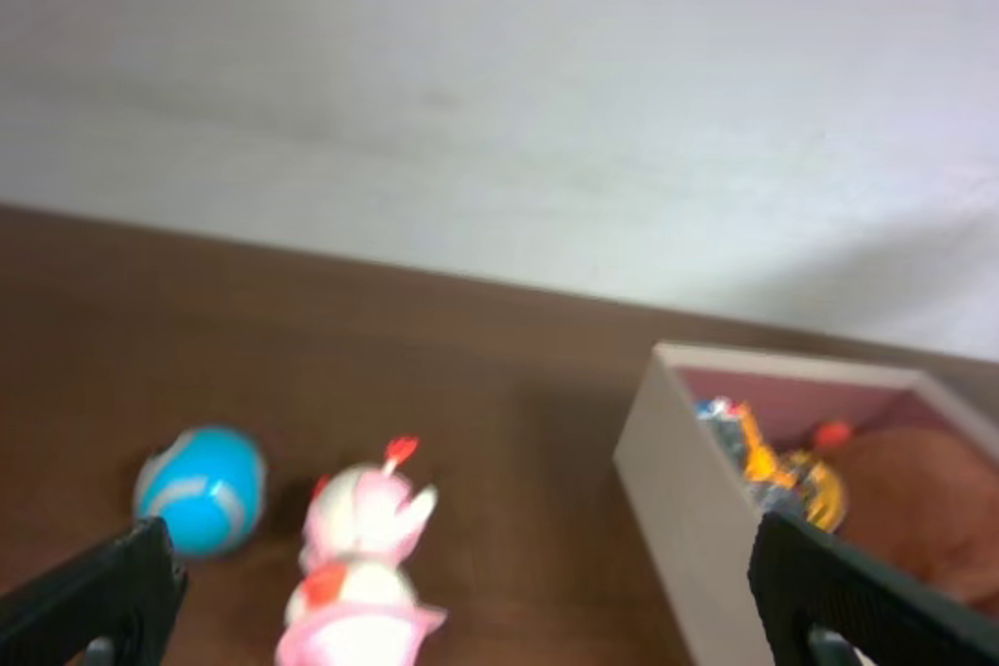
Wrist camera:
Measured from the fingertips, the brown plush is 32 cm away.
The left-right offset of the blue ball toy located at (200, 481) with respect to the end effector is 12 cm left.
Measured from the fingertips, the pink-and-white toy located at (365, 517) is 19 cm away.
The along-axis distance from the fingertips to the blue ball toy located at (200, 481) works out to 14 cm.
